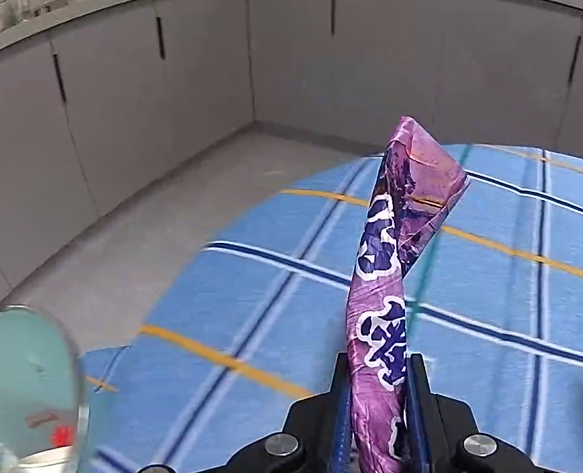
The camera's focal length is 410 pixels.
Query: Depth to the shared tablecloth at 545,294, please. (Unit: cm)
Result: 23.2 cm
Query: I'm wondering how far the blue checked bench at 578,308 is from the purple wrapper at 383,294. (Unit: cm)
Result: 19.3 cm
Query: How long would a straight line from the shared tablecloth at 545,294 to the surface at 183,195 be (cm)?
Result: 143.9 cm
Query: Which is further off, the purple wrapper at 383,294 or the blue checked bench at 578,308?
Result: The blue checked bench
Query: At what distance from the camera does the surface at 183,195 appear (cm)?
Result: 153.6 cm
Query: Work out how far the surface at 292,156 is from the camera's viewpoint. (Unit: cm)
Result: 170.3 cm
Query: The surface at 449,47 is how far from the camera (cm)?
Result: 116.3 cm
